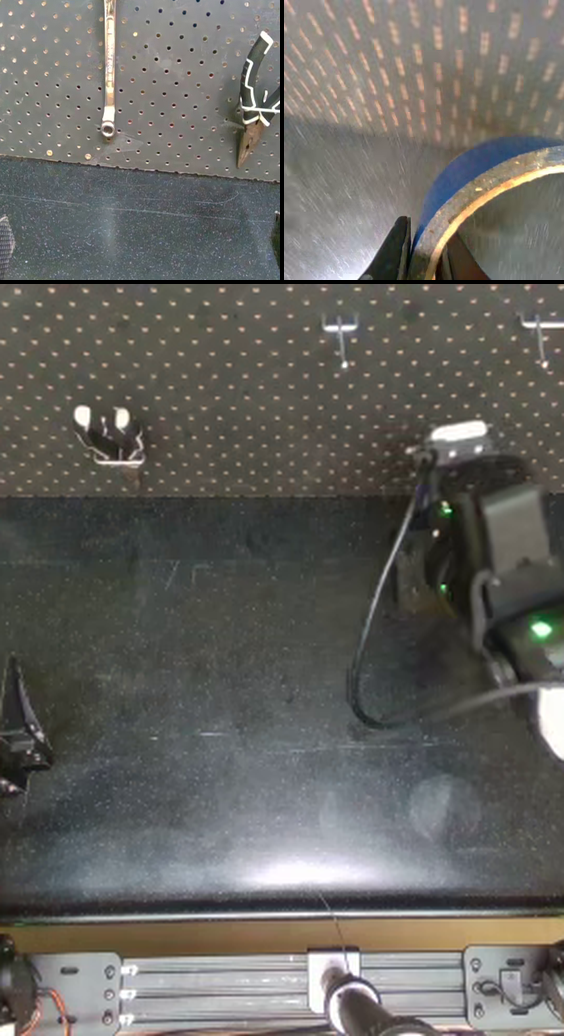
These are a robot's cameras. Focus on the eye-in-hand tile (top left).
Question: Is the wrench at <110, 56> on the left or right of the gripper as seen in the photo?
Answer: Left

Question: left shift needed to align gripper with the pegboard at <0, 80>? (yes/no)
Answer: Yes

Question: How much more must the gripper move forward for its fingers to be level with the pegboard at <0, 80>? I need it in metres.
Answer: ~0.242 metres

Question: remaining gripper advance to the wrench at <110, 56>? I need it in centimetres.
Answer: ~23.7 centimetres

